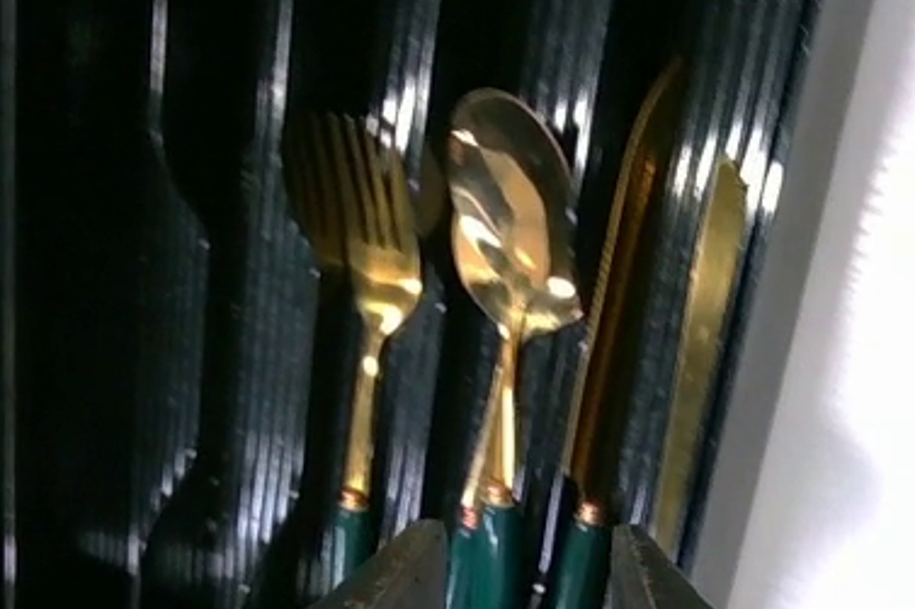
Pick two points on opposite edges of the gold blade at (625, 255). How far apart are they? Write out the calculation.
True size ≈ 10.3 cm
Endpoints: (581, 494), (659, 79)
Size in pixels = √((659 - 581)² + (494 - 79)²) = 422 px
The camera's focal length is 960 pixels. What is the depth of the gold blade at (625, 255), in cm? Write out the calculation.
Distance = focal length · true size / size in pixels = 960 · 10.3 / 422 = 23.4 cm
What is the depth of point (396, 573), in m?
0.118
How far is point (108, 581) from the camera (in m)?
0.332
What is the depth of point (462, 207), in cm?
22.6
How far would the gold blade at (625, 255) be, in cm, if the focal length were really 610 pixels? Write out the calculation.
Distance = focal length · true size / size in pixels = 610 · 10.3 / 422 = 14.9 cm
